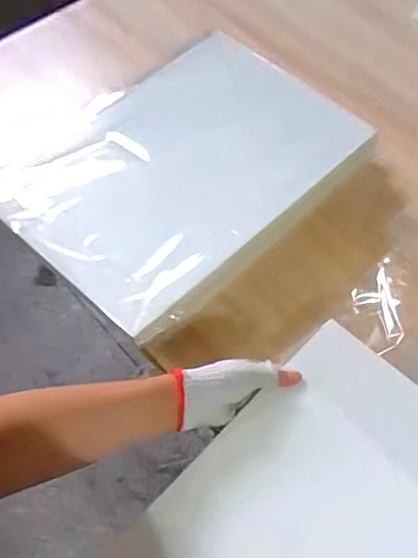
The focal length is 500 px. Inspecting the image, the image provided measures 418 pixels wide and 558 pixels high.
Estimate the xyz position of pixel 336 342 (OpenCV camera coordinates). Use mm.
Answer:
(144, 75, 550)

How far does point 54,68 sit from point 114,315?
0.60m

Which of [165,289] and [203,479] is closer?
[203,479]

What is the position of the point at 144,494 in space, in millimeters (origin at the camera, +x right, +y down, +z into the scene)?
(-67, 222, 493)

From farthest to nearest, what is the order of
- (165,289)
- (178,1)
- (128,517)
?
(178,1), (165,289), (128,517)

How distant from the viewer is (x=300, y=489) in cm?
49.1

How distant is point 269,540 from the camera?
471 mm

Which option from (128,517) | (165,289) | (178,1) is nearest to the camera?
(128,517)

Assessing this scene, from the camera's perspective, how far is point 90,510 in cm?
47.7

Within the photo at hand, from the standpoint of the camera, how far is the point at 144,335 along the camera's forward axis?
581mm

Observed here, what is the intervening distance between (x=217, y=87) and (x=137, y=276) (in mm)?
296

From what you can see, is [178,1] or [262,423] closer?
[262,423]

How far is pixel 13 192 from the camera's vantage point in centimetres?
73.6

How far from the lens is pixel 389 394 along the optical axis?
20.02 inches

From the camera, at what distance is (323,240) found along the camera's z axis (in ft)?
2.28

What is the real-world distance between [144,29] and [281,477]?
84.3cm

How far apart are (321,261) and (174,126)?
10.30 inches

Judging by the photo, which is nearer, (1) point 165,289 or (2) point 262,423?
(2) point 262,423

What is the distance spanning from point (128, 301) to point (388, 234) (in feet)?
1.15

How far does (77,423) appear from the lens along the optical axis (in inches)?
17.79

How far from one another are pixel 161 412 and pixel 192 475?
0.08m

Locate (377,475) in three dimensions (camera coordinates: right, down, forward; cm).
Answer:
(17.5, 20.6, 47.5)

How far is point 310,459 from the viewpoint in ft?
1.64
